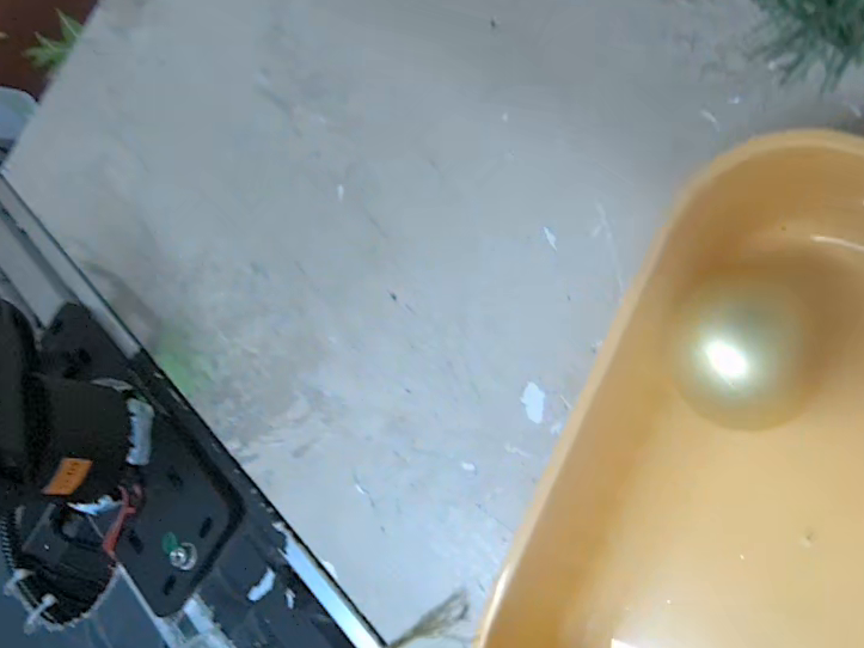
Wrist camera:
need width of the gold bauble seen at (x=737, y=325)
Maybe 5.0 centimeters.

